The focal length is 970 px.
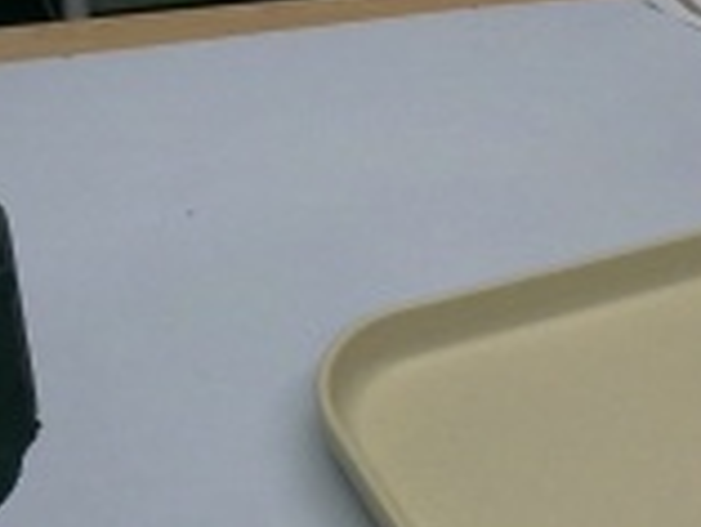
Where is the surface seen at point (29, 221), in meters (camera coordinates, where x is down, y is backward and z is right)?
(-0.013, -0.314, -0.101)

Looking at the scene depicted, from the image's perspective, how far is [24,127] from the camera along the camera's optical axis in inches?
14.61

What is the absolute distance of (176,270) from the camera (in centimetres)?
29.0

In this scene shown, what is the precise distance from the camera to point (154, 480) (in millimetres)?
217

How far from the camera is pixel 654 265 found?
28.0cm

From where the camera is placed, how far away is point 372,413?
9.27 inches

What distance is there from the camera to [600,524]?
8.05 inches

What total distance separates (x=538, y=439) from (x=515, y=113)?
0.199m

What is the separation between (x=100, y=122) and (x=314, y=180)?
0.310 feet

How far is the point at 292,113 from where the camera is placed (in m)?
0.389

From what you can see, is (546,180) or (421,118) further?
(421,118)

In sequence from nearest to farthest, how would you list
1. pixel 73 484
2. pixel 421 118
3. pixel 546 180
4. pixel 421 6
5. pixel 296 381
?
pixel 73 484 < pixel 296 381 < pixel 546 180 < pixel 421 118 < pixel 421 6

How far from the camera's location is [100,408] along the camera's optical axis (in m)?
0.237

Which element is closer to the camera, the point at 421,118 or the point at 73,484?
the point at 73,484

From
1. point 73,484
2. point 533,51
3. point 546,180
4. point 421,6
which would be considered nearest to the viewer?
point 73,484

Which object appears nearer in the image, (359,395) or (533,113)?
(359,395)

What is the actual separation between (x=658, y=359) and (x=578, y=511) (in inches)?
2.48

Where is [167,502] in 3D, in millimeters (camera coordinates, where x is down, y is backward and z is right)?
(52, -212, -39)

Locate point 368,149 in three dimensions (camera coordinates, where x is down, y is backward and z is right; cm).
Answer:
(-4.2, -36.2, 0.7)

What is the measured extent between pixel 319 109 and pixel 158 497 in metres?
0.214

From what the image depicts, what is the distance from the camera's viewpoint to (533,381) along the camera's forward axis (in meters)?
0.245

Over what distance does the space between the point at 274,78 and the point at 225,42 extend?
0.051m
